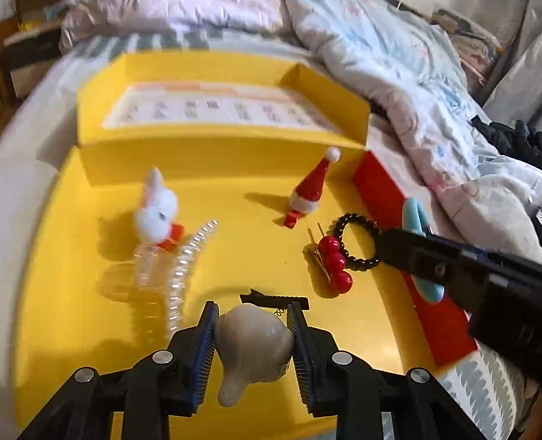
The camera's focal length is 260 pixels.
Q: How much distance lies between point (x=279, y=304) and point (x=349, y=377), point to point?
a: 89 millimetres
b: 142 millimetres
c: 227 millimetres
A: a
Q: How much distance lies between point (x=461, y=290) and point (x=194, y=363), point to point?
a: 134 millimetres
b: 90 millimetres
c: 60 millimetres
A: b
Q: How much distance lies between point (x=297, y=421) and point (x=348, y=361), point to point?
a: 121 millimetres
b: 75 millimetres
c: 46 millimetres
A: a
Q: Depth to point (x=279, y=304), please.
a: 262 millimetres
b: 152 millimetres
A: b
Q: From the camera's point of view, which is nearer: point (x=461, y=290) or point (x=297, y=421)?
a: point (x=297, y=421)
b: point (x=461, y=290)
A: b
Q: is point (x=194, y=363) more distant from the lens than point (x=445, y=124)
a: No
b: Yes
A: a
Q: how far away is point (x=348, y=361) from the camera in this shot
a: 137 millimetres
b: 261 millimetres
c: 72 millimetres
d: 497 millimetres
A: c
